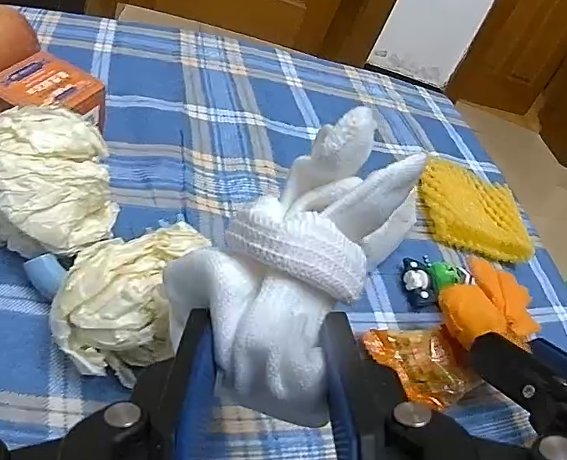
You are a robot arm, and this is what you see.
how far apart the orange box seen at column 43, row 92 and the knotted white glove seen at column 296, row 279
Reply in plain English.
approx 6.2 inches

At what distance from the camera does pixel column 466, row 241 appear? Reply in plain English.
It's roughly 11.6 inches from the lens.

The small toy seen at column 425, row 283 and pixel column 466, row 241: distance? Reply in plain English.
roughly 2.6 inches

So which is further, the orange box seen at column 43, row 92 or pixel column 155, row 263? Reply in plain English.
My answer is the orange box seen at column 43, row 92.

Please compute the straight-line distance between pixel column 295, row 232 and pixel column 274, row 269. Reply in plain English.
Looks like 0.4 inches.

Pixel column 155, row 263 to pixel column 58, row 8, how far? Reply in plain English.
approx 61.0 inches

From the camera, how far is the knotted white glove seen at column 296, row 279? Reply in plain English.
Somewhere near 4.4 inches.

